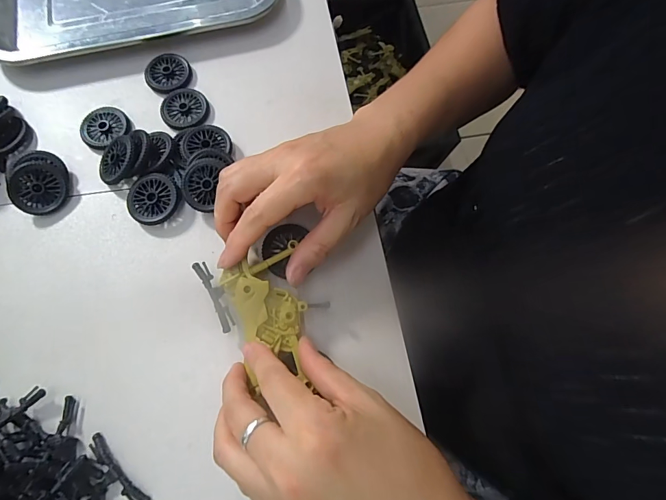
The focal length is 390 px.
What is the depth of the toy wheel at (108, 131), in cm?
31.1
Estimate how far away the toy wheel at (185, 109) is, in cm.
31.5
